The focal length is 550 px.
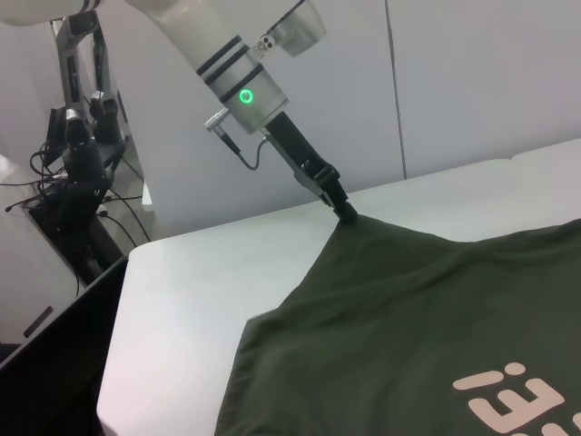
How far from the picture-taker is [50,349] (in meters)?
0.619

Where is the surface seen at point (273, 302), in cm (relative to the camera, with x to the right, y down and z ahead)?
(-2.3, 8.5, 57.6)

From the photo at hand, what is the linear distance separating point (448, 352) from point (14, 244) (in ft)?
5.074

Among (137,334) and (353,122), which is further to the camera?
(353,122)

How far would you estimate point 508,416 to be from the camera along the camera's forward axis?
35.4 cm

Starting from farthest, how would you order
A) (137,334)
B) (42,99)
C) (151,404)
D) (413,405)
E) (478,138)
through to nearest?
(42,99)
(478,138)
(137,334)
(151,404)
(413,405)

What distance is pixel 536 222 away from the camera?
624 mm

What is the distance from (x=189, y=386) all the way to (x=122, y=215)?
1519 millimetres

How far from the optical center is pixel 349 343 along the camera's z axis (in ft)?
1.510

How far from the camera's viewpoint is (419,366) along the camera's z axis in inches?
16.44

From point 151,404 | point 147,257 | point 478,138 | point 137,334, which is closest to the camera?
point 151,404

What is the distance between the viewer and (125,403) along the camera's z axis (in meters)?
0.459

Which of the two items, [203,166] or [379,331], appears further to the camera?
[203,166]

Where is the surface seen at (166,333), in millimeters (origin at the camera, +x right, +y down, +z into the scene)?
(-130, 114, 555)

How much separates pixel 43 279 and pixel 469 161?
1.350 m

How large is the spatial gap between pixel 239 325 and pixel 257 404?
0.465ft

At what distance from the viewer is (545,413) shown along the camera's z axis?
0.351 m

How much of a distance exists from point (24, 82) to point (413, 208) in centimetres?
263.9

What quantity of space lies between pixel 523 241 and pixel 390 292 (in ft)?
0.536

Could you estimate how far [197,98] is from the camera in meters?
0.800

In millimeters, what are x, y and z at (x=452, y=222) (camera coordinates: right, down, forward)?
(190, 3, 668)

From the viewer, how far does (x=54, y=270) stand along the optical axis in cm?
171.3

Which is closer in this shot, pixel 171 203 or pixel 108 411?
pixel 108 411
